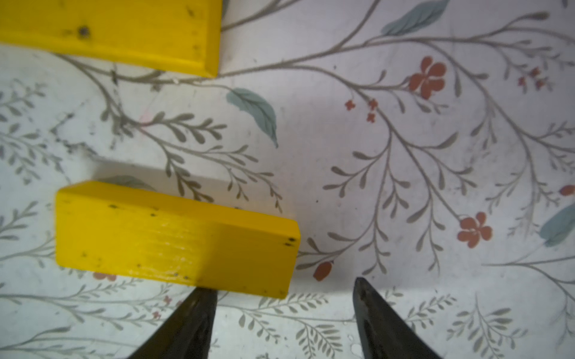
Taking its longest dimension, the yellow bar @ (140, 233) measures about 8.9 cm.
The scene depth at the yellow bar @ (140, 233) is 7.5 cm.
